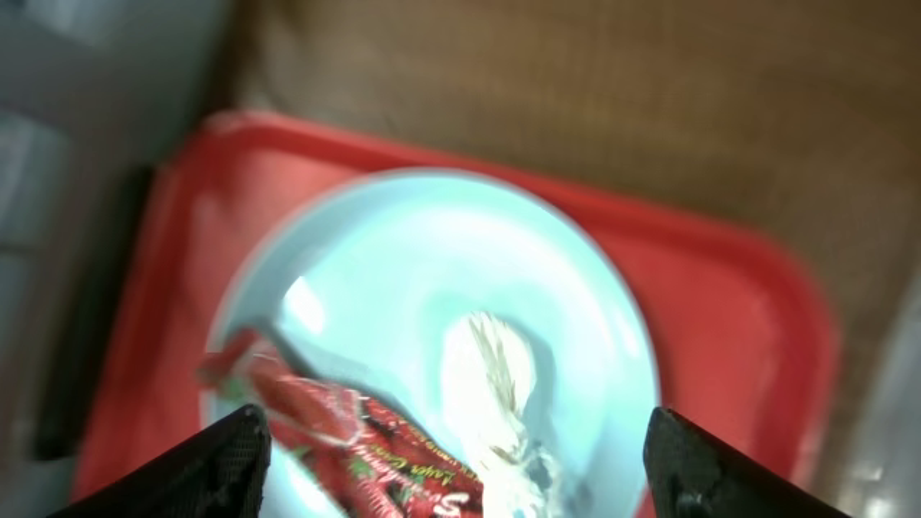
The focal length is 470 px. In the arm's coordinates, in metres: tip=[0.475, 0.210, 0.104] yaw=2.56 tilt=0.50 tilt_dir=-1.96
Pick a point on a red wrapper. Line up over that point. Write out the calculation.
Red wrapper: pixel (379, 465)
Spot straight below the gripper: (482, 353)
Offset right in the image ≈ -0.043 m
Offset up in the image ≈ -0.046 m
Image right, in the arm's axes = (cos(yaw), sin(yaw)) = (cos(2.56), sin(2.56)) = (-0.836, 0.549)
Image up, in the arm's axes = (-sin(yaw), cos(yaw)) = (-0.549, -0.836)
Move = offset right · image right + offset up · image up = -0.043 · (-0.836, 0.549) + (-0.046) · (-0.549, -0.836) = (0.061, 0.015) m
New position = tip + move = (0.475, 0.210) + (0.061, 0.015) = (0.536, 0.225) m
Length of the move = √(0.061² + 0.015²) = 0.063 m
Already lined up (within 0.02 m)? 0.063 ≥ 0.02, so no
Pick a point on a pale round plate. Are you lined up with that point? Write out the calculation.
Pale round plate: pixel (429, 245)
Spot straight below the gripper: (482, 353)
Offset right in the image ≈ -0.024 m
Offset up in the image ≈ 0.048 m
Image right, in the arm's axes = (cos(yaw), sin(yaw)) = (cos(2.56), sin(2.56)) = (-0.836, 0.549)
Image up, in the arm's axes = (-sin(yaw), cos(yaw)) = (-0.549, -0.836)
Move = offset right · image right + offset up · image up = -0.024 · (-0.836, 0.549) + 0.048 · (-0.549, -0.836) = (-0.006, -0.053) m
New position = tip + move = (0.475, 0.210) + (-0.006, -0.053) = (0.469, 0.157) m
Length of the move = √((-0.006)² + (-0.053)²) = 0.053 m
Lined up (within 0.02 m)? 0.053 ≥ 0.02, so no
